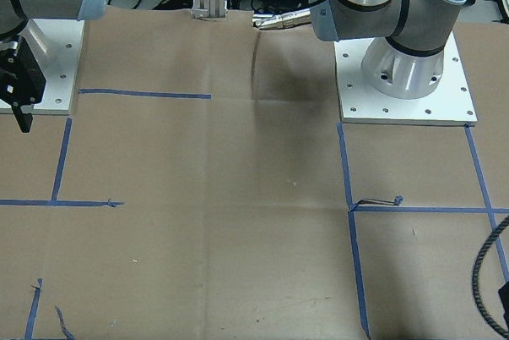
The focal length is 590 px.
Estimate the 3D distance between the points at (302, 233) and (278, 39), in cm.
42.9
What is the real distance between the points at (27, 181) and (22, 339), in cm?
28.6
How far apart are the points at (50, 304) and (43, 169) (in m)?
0.253
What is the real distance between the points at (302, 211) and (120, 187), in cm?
30.8
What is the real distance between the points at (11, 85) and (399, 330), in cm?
61.2
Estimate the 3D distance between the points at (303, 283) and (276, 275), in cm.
4.4
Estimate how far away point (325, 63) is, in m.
1.144
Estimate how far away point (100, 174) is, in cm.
99.4
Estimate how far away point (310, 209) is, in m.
0.984
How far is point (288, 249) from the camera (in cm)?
94.1
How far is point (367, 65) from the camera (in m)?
1.107
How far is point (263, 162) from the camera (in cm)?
103.6
